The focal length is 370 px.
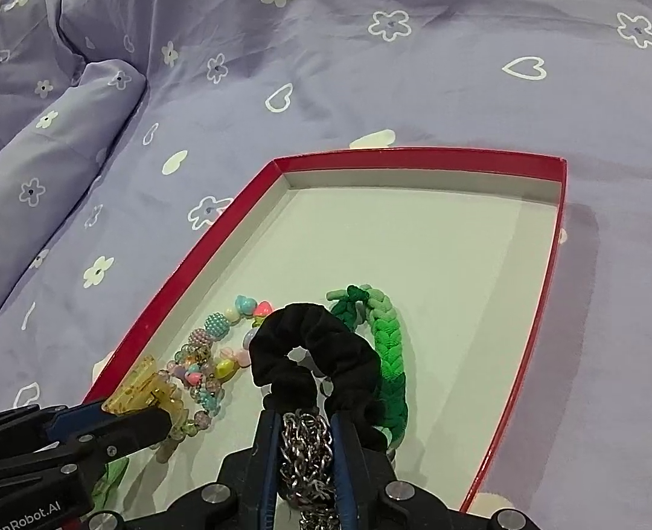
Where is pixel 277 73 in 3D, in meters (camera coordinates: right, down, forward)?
(-0.049, -0.216, 0.375)

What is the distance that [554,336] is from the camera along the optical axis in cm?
13.0

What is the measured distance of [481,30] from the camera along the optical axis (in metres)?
0.271

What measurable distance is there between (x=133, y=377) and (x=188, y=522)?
0.143 m

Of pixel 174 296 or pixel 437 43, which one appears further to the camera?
pixel 437 43

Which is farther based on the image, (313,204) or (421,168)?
(313,204)

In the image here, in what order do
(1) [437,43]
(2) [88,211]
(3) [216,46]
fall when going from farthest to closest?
(2) [88,211] > (3) [216,46] > (1) [437,43]

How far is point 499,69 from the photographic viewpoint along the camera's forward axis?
0.245 metres

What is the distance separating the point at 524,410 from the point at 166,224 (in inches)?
12.39

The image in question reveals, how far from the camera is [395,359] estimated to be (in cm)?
14.4

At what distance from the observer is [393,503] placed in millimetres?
65

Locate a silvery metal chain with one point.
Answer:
(306,455)

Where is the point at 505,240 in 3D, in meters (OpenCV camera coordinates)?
(0.090, -0.015, 0.173)

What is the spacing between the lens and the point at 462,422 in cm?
12.3

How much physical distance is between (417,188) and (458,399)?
0.138m

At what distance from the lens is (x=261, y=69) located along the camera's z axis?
1.288ft

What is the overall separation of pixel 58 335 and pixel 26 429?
18.6 centimetres

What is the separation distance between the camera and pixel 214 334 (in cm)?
20.8

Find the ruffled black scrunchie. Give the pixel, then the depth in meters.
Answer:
(323, 347), 0.133 meters
